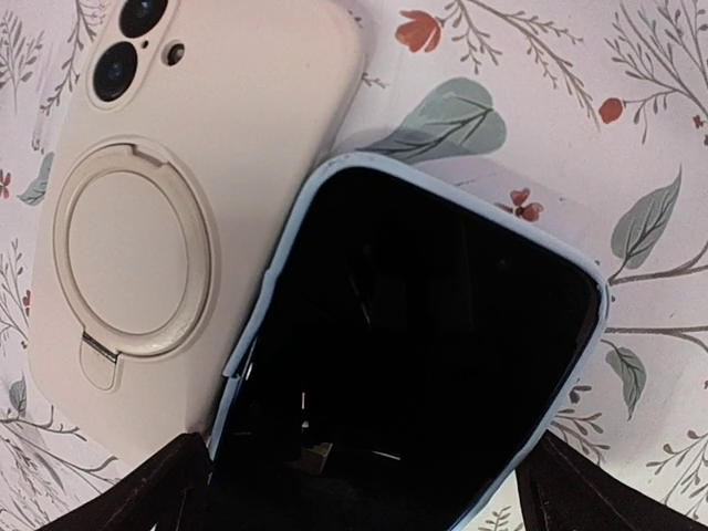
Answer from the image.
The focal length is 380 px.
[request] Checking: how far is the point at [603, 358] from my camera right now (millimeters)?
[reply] about 87 mm
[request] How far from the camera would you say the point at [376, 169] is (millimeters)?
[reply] about 76 mm
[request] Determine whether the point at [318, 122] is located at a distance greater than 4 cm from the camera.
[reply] yes
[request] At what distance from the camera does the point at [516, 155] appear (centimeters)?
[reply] about 8.1 cm
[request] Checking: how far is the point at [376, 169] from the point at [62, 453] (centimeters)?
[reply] about 18.1 cm
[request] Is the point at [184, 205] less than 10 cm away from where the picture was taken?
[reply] yes
